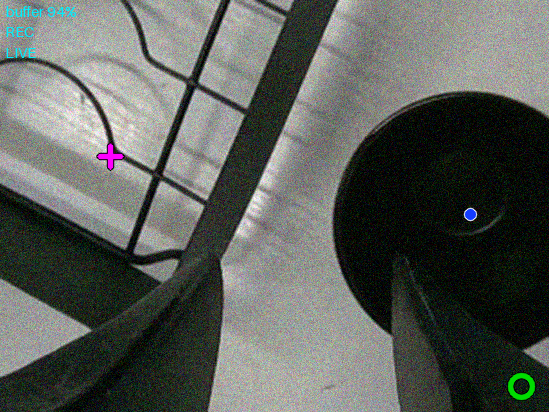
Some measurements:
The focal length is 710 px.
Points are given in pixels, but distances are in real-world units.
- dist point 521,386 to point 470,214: 17.2 centimetres
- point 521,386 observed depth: 7.9 centimetres
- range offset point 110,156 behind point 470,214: 3.7 centimetres
